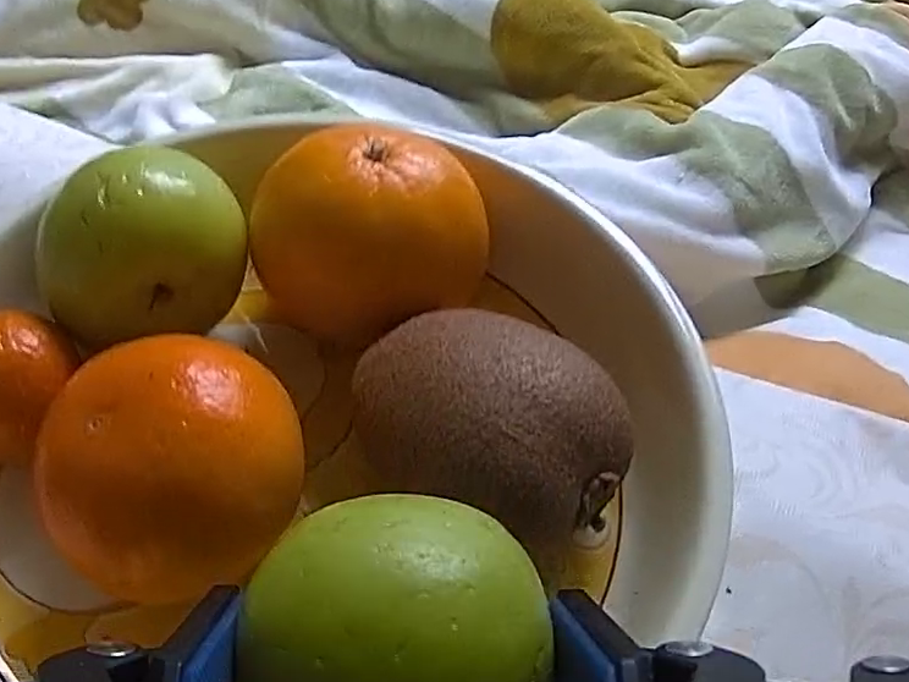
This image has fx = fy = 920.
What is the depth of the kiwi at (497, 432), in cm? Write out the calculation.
Real span ≈ 6.0 cm
Edges: (360, 358), (616, 496)
Apparent span = √((616 - 360)² + (496 - 358)²) = 291 px
Depth = focal length × real span / apparent span = 920 × 6.0 / 291 = 19.0 cm
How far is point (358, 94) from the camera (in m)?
0.590
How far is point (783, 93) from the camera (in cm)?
50.7
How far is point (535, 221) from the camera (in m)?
0.222
